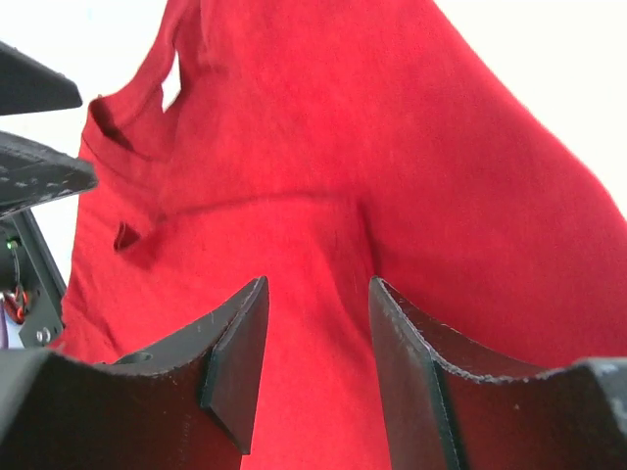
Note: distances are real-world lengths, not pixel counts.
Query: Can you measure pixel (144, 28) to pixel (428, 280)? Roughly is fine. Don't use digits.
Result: nine inches
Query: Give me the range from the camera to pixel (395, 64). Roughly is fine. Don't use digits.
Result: six inches
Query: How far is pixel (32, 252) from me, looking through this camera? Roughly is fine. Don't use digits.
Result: fourteen inches
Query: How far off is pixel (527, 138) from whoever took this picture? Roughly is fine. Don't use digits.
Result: five inches
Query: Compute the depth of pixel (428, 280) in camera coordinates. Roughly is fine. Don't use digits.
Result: six inches
